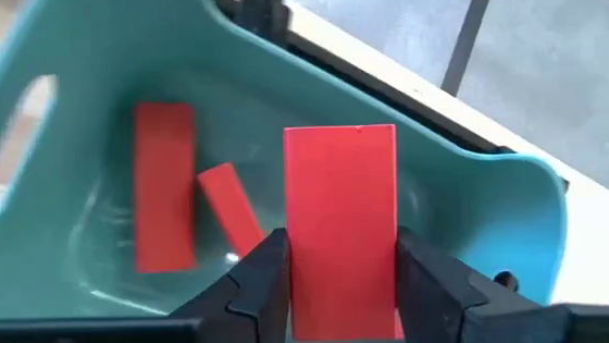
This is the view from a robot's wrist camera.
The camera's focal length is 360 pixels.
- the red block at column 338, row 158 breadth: 2.8 centimetres
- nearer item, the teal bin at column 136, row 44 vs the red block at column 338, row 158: The red block
